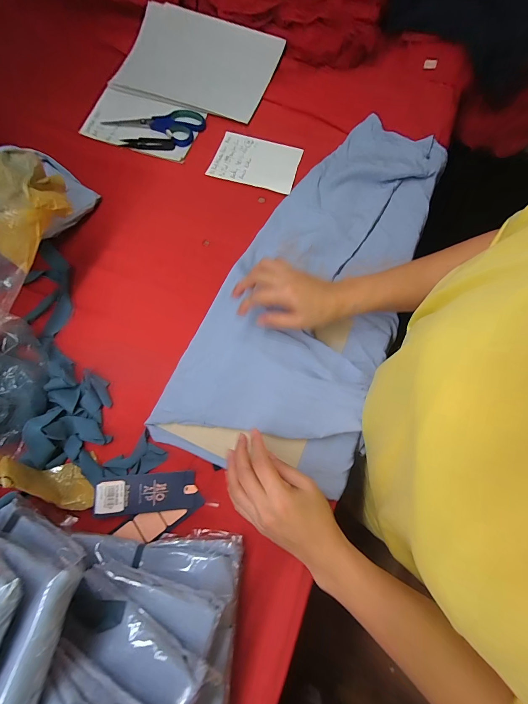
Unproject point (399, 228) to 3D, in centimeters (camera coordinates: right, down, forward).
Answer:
(22.4, -20.5, 47.3)

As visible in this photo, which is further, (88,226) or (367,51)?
(367,51)

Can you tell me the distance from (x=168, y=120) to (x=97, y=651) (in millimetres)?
719

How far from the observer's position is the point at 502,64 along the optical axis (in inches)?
21.19

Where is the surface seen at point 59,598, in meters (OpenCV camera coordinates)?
(-0.137, 0.165, 0.190)

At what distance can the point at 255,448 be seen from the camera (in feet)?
1.021

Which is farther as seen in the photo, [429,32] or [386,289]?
[429,32]

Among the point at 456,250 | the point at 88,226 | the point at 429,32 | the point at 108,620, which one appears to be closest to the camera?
the point at 108,620

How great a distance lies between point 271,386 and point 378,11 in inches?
26.30

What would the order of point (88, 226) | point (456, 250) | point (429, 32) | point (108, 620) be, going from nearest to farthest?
point (108, 620) → point (456, 250) → point (88, 226) → point (429, 32)

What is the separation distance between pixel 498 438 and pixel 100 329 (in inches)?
18.38

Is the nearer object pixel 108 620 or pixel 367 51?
pixel 108 620

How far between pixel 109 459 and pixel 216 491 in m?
0.145

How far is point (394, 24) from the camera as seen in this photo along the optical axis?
0.514 m

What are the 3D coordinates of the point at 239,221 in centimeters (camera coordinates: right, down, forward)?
(-4.0, -21.7, 47.5)

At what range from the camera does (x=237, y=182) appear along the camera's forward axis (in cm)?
48.5

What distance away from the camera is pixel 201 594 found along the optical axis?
0.912 ft

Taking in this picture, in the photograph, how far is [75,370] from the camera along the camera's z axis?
1.328 feet

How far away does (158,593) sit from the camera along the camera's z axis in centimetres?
26.7

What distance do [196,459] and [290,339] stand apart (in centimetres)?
20.3

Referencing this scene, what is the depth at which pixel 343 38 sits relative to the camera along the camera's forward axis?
1.682ft

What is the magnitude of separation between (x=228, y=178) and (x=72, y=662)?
0.603 meters

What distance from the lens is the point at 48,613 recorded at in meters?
0.184
